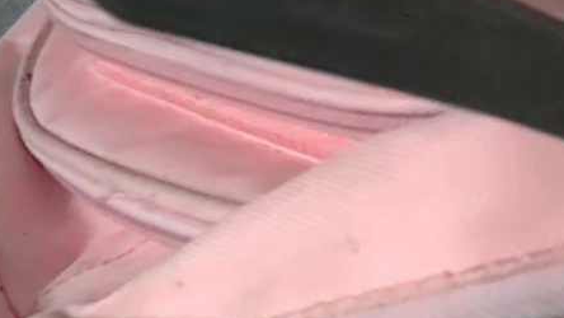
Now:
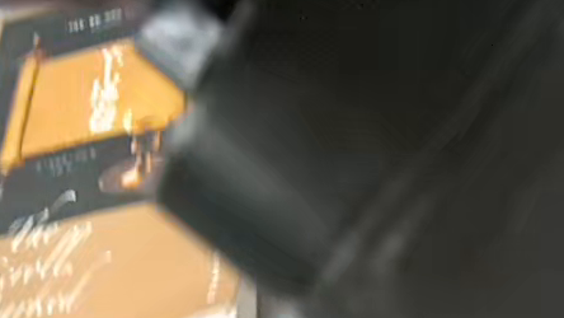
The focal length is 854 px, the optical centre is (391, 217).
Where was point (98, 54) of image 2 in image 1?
out of view
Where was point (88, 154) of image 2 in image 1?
out of view
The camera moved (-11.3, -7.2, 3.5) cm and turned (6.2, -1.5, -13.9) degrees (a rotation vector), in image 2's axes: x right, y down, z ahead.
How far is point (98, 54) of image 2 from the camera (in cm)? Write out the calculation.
Same point in image 1: out of view, so can't triangulate
Depth ≈ 42.4 cm
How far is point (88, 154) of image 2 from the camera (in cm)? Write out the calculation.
Same point in image 1: out of view, so can't triangulate
Depth ≈ 38.6 cm
